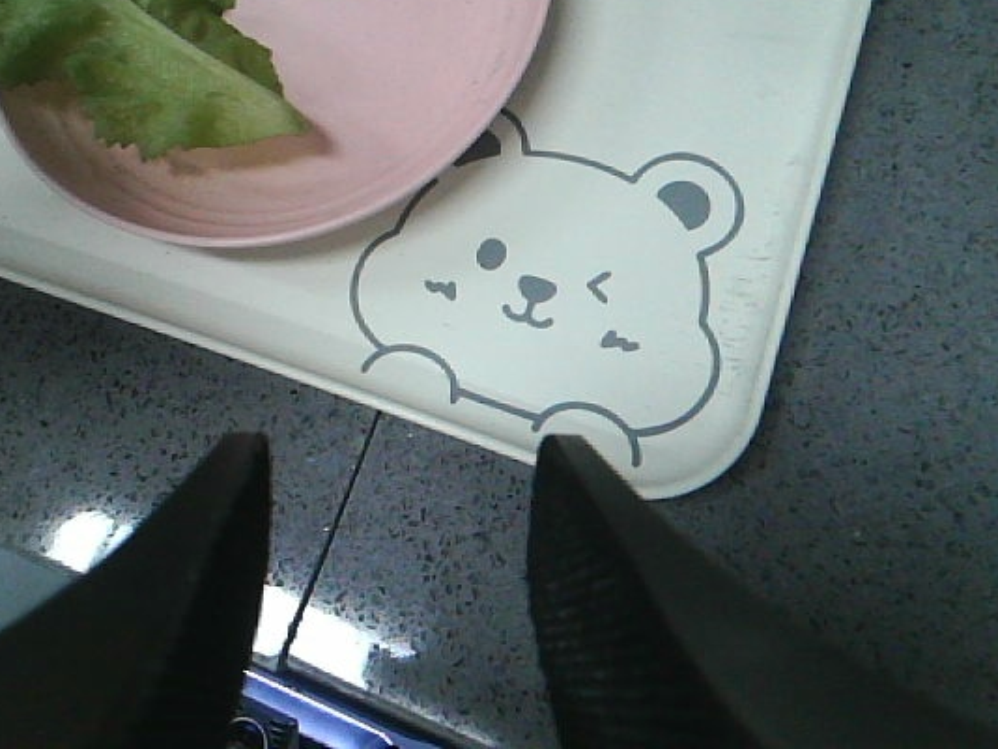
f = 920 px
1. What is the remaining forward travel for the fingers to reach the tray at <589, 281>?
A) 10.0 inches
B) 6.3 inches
B)
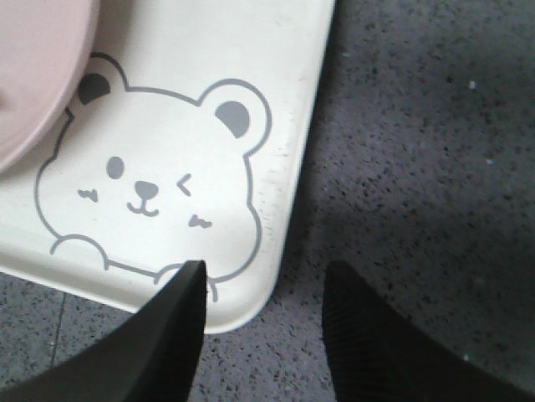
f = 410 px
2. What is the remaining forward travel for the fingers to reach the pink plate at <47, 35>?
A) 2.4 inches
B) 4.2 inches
B)
